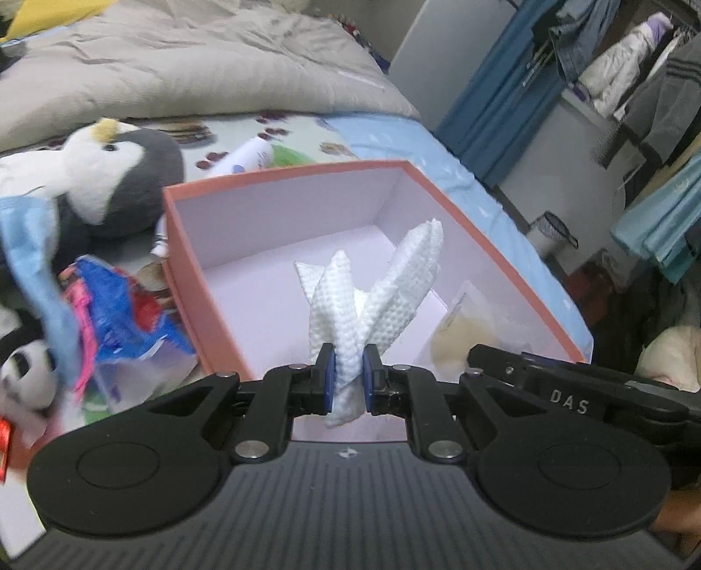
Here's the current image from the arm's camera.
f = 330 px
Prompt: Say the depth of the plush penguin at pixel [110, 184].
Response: about 239 mm

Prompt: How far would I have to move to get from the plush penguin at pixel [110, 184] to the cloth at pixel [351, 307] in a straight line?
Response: about 260 mm

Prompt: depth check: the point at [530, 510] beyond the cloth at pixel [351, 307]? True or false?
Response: false

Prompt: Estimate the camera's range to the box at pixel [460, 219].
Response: about 380 mm

